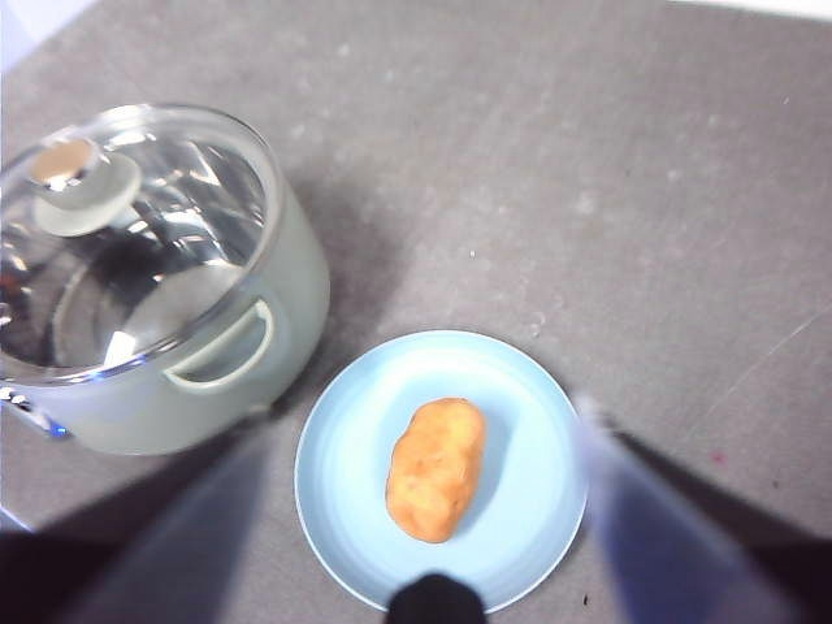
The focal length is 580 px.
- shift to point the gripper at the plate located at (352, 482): Left by 2 inches and down by 8 inches.
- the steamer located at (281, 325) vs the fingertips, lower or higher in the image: Higher.
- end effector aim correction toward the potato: Right by 0 inches and down by 6 inches.
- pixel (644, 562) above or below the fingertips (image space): Below.
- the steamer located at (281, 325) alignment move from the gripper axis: Left by 4 inches and down by 3 inches.
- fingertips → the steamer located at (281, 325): 11 inches.
